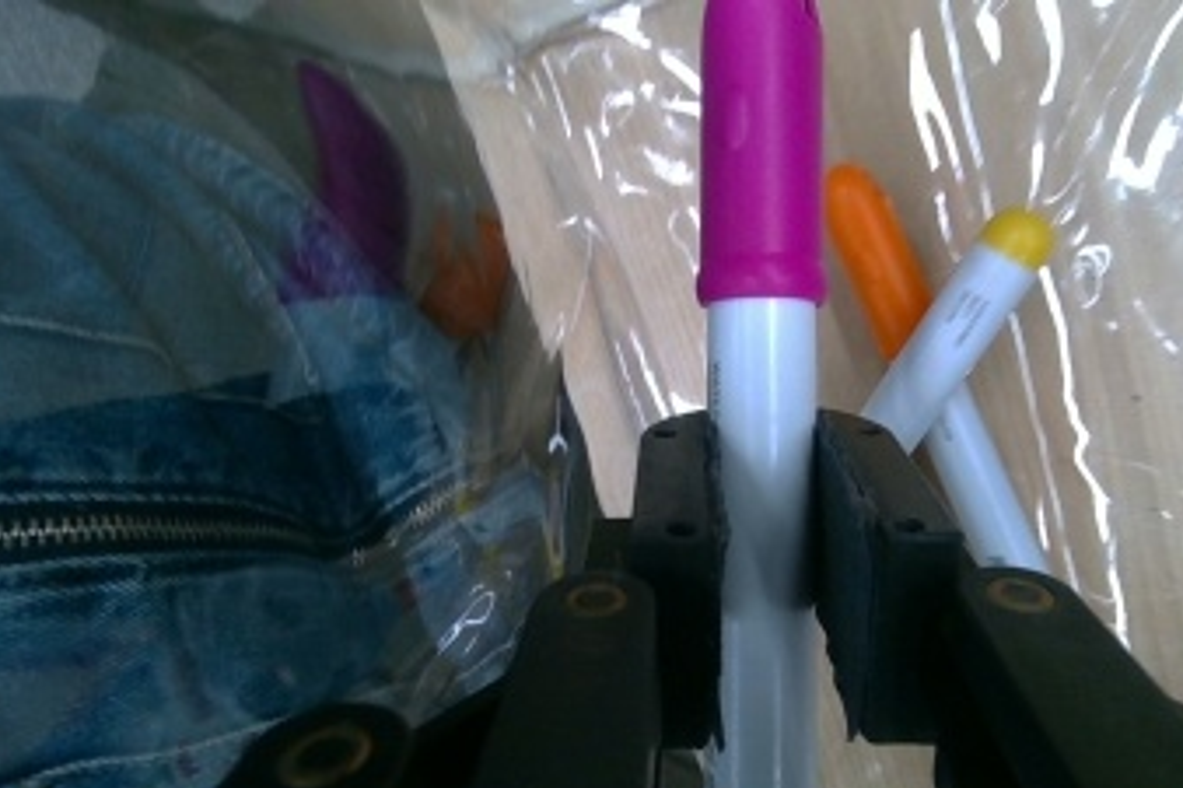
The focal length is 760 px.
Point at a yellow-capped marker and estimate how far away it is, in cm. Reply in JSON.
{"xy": [978, 306], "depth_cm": 16.1}
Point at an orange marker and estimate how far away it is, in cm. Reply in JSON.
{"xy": [873, 239], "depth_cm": 17.8}
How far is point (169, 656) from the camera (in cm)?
17.5
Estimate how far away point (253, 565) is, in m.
0.199
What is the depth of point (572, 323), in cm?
20.5
